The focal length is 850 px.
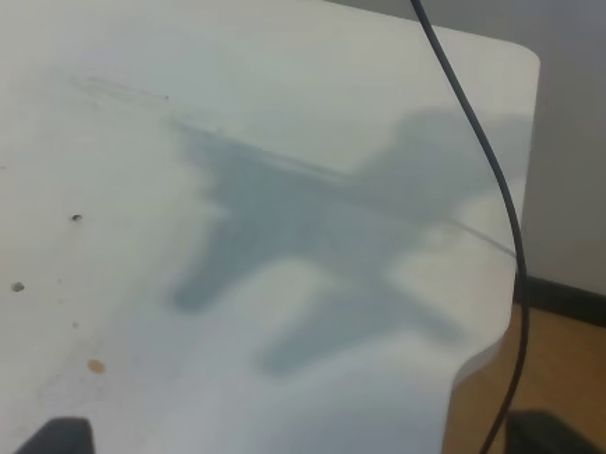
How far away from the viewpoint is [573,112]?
46.21 inches

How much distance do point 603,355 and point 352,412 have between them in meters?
1.14

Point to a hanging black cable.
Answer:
[448, 67]

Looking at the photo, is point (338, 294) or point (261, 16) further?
point (261, 16)

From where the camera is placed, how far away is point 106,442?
14.36 inches

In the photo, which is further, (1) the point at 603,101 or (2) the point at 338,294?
(1) the point at 603,101

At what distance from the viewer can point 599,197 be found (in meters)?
1.26

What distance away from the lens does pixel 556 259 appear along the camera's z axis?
135.0cm

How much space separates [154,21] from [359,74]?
0.17 metres

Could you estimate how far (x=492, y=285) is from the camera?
0.49 m

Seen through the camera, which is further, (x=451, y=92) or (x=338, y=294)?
(x=451, y=92)

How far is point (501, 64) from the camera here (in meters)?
0.71

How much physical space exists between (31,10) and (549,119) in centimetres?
76.4

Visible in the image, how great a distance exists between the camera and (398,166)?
1.858 ft

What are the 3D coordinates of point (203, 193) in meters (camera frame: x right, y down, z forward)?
(-0.060, -0.020, 0.510)

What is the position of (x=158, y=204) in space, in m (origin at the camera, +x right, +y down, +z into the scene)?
(-0.085, -0.013, 0.494)

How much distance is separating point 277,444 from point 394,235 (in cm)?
17.2

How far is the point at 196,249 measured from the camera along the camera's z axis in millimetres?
470
